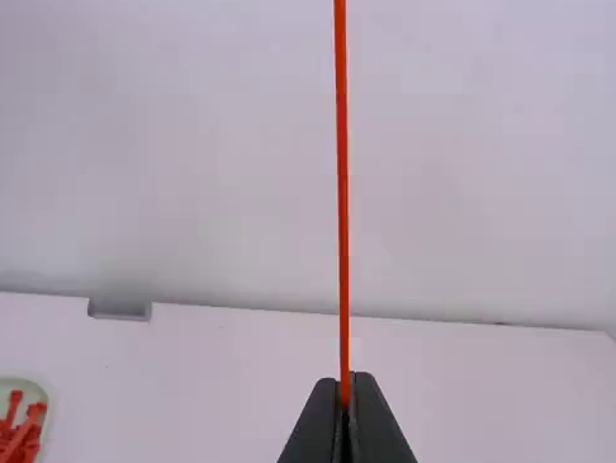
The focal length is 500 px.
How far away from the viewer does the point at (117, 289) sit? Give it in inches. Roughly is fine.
23
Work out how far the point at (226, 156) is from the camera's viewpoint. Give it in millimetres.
537
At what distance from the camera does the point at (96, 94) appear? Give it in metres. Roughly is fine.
0.47
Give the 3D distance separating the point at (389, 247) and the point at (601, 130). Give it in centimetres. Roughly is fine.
32
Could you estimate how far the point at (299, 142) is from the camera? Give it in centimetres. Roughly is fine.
55
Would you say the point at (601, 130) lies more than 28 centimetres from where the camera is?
yes
